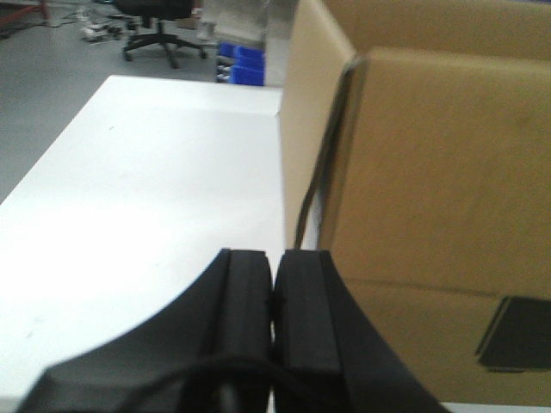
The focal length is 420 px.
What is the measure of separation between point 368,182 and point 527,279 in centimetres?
10.5

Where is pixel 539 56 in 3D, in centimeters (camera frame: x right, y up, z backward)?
(28.5, 13.7, -44.6)

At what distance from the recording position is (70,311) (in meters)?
0.380

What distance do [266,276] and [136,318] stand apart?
1.045 ft

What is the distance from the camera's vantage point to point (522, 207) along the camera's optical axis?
0.658 ft

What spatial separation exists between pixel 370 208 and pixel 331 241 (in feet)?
0.100

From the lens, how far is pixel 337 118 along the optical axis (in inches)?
8.25

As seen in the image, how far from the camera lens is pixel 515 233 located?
207mm

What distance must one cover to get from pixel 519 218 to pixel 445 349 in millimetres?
99

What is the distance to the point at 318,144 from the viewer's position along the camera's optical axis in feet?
0.757

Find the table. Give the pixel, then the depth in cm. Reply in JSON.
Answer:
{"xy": [155, 189], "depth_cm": 54.5}

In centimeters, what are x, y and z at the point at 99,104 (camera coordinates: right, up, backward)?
(-29.1, 14.5, -74.8)

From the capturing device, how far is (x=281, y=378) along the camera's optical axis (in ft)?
0.227

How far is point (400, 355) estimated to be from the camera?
0.863ft

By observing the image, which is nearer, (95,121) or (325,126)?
(325,126)

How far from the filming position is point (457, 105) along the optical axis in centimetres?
17.9

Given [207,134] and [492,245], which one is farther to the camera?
[207,134]
